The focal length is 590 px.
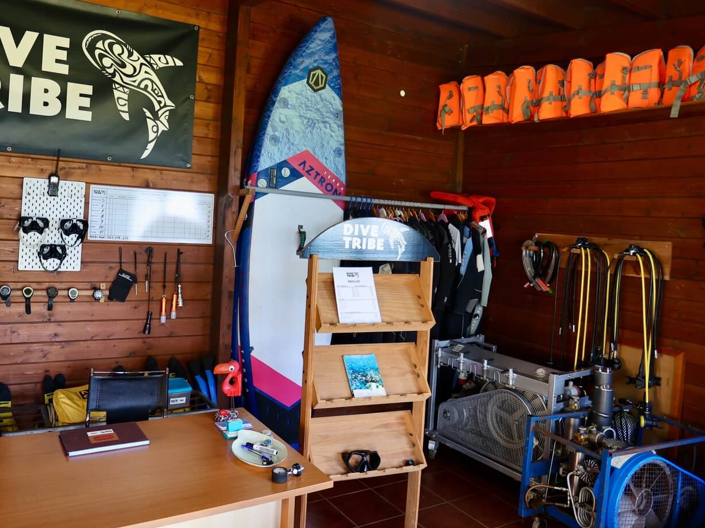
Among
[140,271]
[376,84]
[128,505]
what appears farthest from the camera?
[376,84]

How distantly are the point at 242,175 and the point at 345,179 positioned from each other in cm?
73

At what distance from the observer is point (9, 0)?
2874 mm

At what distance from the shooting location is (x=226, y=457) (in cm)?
215

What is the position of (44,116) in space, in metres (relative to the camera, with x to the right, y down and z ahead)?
(-1.67, -0.80, 3.03)

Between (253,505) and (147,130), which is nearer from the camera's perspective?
(253,505)

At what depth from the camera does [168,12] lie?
3.39m

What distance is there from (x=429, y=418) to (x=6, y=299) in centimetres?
288

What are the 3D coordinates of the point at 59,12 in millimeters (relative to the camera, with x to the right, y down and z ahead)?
(-1590, -1364, 3016)

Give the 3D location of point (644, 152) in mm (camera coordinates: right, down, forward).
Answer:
(1834, -713, 3881)

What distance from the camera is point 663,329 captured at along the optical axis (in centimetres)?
381

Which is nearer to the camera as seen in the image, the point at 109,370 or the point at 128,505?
the point at 128,505

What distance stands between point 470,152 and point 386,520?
297 cm

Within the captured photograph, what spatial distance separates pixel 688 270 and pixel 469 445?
170cm

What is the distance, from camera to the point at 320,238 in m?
2.67

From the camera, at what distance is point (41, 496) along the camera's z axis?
69.6 inches

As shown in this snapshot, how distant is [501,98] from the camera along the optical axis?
4.18 m

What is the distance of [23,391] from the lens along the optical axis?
314 centimetres

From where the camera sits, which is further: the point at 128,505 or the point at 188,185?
the point at 188,185

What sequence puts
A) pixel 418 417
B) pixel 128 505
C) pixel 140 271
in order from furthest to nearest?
pixel 140 271 → pixel 418 417 → pixel 128 505

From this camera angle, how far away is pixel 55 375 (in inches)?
126

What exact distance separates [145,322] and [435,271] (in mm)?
2019

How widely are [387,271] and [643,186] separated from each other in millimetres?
1810
